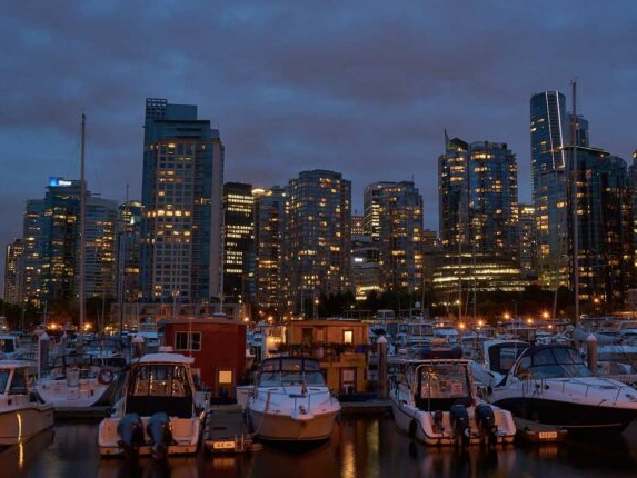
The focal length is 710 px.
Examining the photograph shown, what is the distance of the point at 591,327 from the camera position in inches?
2418

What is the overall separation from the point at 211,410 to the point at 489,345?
11.0 metres

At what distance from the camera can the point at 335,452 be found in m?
17.8

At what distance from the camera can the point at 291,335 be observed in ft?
98.9

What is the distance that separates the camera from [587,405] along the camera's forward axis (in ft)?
59.4

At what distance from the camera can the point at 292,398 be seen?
60.8ft

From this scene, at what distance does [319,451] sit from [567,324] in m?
42.9

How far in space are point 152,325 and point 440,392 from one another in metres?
58.8

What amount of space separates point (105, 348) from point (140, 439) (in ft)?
100

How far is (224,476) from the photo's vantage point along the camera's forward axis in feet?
50.6

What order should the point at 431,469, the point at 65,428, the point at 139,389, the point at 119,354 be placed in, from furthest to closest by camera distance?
the point at 119,354 → the point at 65,428 → the point at 139,389 → the point at 431,469

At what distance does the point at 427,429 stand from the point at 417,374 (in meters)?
2.52

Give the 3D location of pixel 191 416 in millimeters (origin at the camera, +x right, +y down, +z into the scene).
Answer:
(-3150, 4437, 17974)

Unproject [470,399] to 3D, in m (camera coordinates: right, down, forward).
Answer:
(4.19, 4.43, 19.22)

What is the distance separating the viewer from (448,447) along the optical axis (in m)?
17.8

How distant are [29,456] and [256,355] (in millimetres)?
22877

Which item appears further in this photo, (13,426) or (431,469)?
(13,426)

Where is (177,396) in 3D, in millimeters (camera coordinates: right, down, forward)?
(-3613, 4051, 18526)

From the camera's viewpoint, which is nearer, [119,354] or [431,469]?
[431,469]

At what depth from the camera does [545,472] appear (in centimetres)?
1514

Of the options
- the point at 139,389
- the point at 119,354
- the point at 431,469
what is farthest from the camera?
the point at 119,354

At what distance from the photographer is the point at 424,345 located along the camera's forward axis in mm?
45519
